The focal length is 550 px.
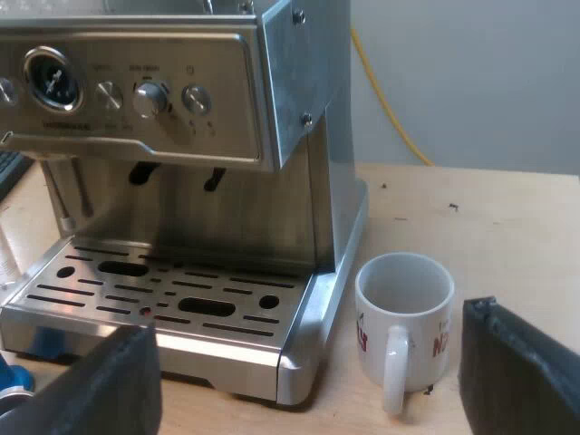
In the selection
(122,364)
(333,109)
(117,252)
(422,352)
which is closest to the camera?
(122,364)

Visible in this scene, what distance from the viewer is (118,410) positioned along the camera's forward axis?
0.089m

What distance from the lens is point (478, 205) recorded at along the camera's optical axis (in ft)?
2.356

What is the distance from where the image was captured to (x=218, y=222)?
557 mm

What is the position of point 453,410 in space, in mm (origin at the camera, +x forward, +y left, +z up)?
(473, -132, -155)

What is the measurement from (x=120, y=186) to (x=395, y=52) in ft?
2.685

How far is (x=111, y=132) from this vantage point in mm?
386

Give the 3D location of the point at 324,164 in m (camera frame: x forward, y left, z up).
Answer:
(0.493, -0.024, 0.056)

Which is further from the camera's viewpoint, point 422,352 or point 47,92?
point 422,352

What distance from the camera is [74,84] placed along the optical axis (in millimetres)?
373

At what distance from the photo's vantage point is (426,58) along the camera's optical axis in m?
1.192

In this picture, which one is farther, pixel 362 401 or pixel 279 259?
pixel 279 259

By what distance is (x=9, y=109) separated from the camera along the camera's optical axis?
15.75 inches

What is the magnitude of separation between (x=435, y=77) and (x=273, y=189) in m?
0.820

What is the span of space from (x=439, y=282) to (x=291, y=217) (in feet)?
0.486

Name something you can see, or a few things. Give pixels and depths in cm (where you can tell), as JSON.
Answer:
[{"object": "drip tray", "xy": [163, 294], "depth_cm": 53.4}, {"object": "white mug", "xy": [403, 308]}]

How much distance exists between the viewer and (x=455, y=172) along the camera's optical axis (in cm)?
78.9

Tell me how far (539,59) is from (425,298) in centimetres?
83.1
